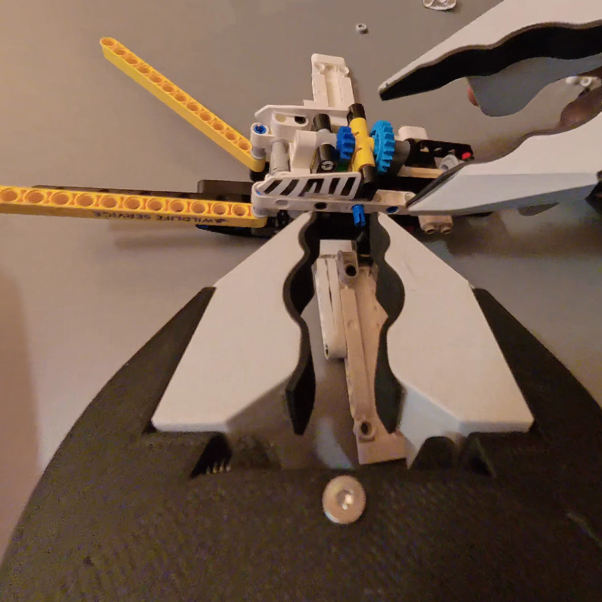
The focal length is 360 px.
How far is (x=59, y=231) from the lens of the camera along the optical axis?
19.1 cm

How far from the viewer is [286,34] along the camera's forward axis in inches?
9.39

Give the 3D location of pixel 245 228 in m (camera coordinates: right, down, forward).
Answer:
(-0.025, -0.036, 0.178)

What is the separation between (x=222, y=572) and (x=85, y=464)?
30 mm

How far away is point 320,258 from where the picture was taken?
0.564ft

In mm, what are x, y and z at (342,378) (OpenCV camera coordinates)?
(20, 33, 166)

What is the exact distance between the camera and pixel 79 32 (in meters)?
0.237

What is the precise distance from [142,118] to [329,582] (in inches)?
9.34

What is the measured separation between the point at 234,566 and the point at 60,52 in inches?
11.63

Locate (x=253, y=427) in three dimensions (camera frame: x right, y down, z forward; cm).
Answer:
(-0.7, 2.2, 7.0)

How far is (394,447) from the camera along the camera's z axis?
0.486 ft

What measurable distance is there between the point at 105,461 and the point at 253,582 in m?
0.032

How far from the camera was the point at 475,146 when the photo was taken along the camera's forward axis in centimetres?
20.7

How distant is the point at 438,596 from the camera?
0.045 metres

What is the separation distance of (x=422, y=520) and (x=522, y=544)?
0.013m

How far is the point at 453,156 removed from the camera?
0.157m

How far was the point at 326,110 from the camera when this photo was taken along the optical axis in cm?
14.6
